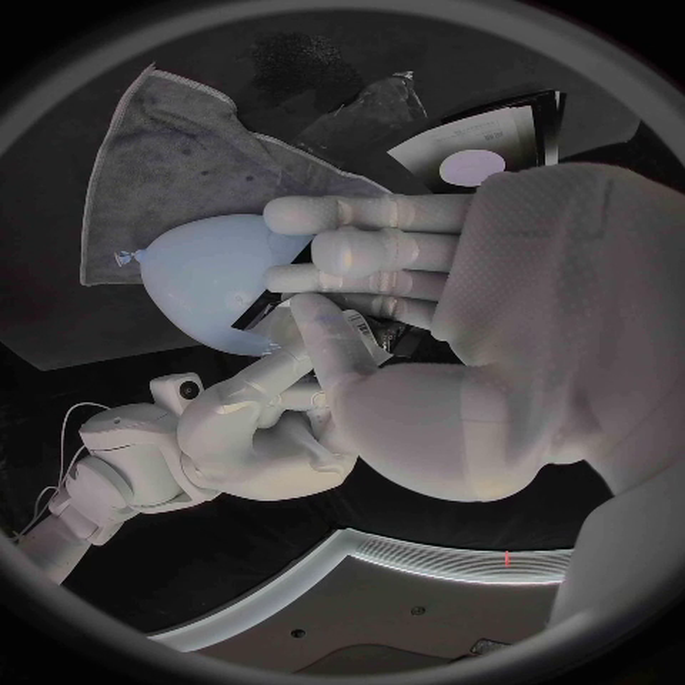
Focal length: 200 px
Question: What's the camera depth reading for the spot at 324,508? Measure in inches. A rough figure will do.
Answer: around 43 inches

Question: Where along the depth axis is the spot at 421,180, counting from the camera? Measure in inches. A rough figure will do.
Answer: around 9 inches

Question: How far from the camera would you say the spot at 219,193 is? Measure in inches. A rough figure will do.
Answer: around 7 inches

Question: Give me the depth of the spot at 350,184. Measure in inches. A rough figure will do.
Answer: around 8 inches

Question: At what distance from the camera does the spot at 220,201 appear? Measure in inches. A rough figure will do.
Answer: around 7 inches

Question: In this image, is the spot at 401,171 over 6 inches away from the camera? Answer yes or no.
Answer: yes

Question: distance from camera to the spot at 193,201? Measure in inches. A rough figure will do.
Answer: around 6 inches

